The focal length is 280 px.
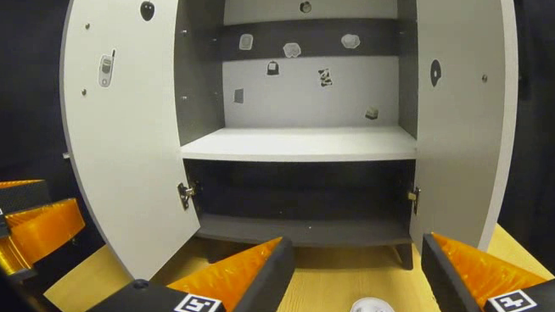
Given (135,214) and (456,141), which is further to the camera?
(135,214)

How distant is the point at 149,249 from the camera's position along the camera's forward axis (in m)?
0.418

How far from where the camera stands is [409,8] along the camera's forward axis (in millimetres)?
463

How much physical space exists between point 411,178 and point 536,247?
0.863 meters

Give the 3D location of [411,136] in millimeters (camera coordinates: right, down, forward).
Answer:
(292, -45, 544)

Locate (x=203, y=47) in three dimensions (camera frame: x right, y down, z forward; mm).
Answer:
(-203, -295, 617)

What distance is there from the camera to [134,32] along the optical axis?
14.29 inches

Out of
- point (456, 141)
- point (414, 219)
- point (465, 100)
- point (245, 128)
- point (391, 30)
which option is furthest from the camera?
point (245, 128)

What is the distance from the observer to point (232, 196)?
746 mm

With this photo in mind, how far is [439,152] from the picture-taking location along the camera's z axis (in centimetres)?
32.5

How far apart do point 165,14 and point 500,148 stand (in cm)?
57.5

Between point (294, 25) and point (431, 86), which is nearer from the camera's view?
point (431, 86)

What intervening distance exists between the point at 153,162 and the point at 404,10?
662 mm

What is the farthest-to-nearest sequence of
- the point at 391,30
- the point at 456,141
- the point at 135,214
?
the point at 391,30 → the point at 135,214 → the point at 456,141

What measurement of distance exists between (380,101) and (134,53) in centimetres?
60.4

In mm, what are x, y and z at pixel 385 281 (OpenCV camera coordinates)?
(216, 331, 518)

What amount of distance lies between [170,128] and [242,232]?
0.283 meters

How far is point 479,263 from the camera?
0.290ft

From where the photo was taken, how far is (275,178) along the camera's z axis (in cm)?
84.3

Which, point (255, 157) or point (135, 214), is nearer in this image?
point (135, 214)

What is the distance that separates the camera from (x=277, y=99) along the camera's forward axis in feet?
2.444

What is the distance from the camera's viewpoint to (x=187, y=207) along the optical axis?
1.811 ft

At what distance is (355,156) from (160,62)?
412 mm
